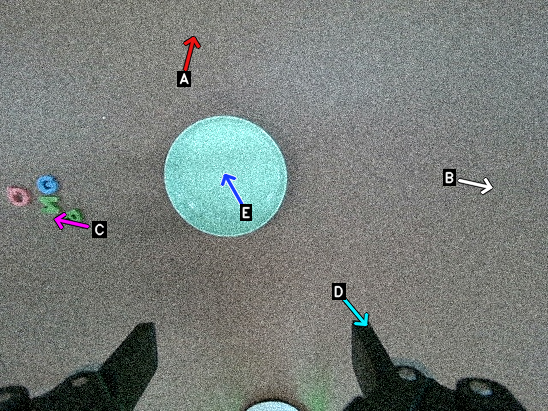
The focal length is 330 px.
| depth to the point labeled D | 138 mm. |
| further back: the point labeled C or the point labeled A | The point labeled C. |
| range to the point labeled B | 568 mm. |
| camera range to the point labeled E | 556 mm. |
